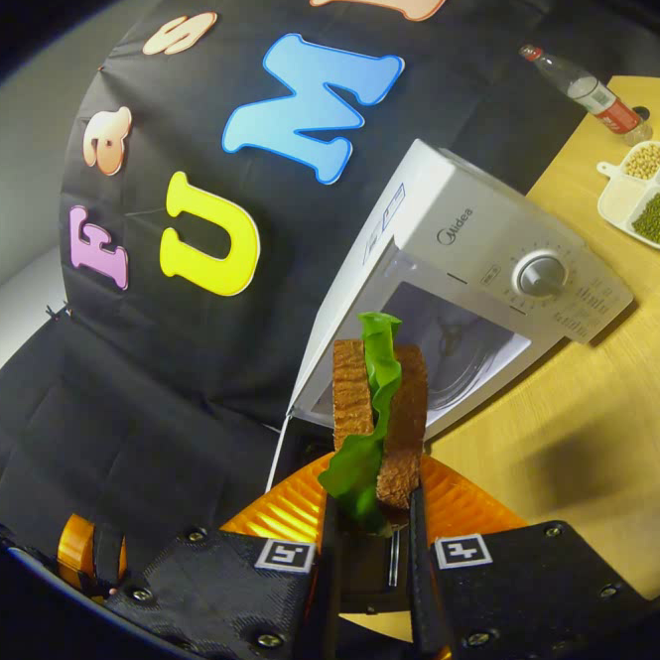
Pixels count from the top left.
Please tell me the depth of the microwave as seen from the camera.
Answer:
Around 23.6 centimetres.
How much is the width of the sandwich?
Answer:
Around 3.4 centimetres.
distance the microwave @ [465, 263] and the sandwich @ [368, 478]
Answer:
Around 19.4 centimetres.
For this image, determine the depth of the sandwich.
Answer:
Around 9.9 centimetres.
